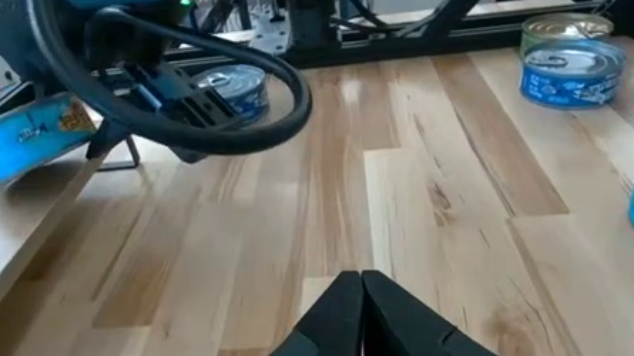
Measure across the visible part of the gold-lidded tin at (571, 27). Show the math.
Physical span: about 9.4 cm
Opposite edges: (521, 37), (608, 20)
Span in the image = sqrt((608 - 521)^2 + (37 - 20)^2) = 89 px
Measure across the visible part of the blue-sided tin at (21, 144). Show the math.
Physical span: about 3.5 cm
Opposite edges: (7, 113), (33, 167)
Span in the image = sqrt((33 - 7)^2 + (167 - 113)^2) = 60 px
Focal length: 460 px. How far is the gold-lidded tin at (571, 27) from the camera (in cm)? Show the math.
Depth = focal length * physical span / span in the image = 460 * 9.4 / 89 = 48.6 cm
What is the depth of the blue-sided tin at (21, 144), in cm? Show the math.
Depth = focal length * physical span / span in the image = 460 * 3.5 / 60 = 26.8 cm
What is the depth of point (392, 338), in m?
0.075
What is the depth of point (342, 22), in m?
0.542
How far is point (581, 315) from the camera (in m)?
0.238
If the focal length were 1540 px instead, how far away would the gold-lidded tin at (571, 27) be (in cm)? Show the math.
Depth = focal length * physical span / span in the image = 1540 * 9.4 / 89 = 162.7 cm
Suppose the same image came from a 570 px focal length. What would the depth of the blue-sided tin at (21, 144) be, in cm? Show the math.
Depth = focal length * physical span / span in the image = 570 * 3.5 / 60 = 33.2 cm
